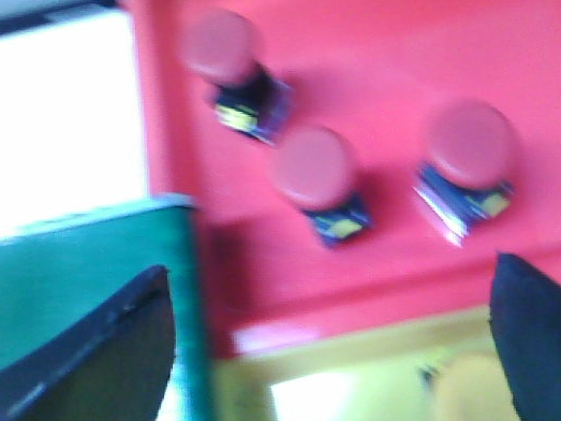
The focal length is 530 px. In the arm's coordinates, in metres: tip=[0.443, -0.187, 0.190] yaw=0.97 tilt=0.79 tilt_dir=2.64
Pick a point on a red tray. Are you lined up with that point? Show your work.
Red tray: pixel (396, 13)
Spot straight below the gripper: (374, 355)
Gap right in the picture ≈ 0.025 m
Gap up in the picture ≈ 0.202 m
Picture right, in the arm's axes = (cos(yaw), sin(yaw)) = (cos(0.97), sin(0.97)) = (0.565, 0.825)
Picture up, in the arm's axes = (-sin(yaw), cos(yaw)) = (-0.825, 0.565)
Move = gap right × picture right + gap up × picture up = 0.025 × (0.565, 0.825) + 0.202 × (-0.825, 0.565) = (-0.153, 0.135) m
Goal = tip + move = (0.443, -0.187) + (-0.153, 0.135) = (0.290, -0.052) m
Length of the move = √((-0.153)² + 0.135²) = 0.204 m
Lined up (within 0.02 m)? 0.204 ≥ 0.02, so no
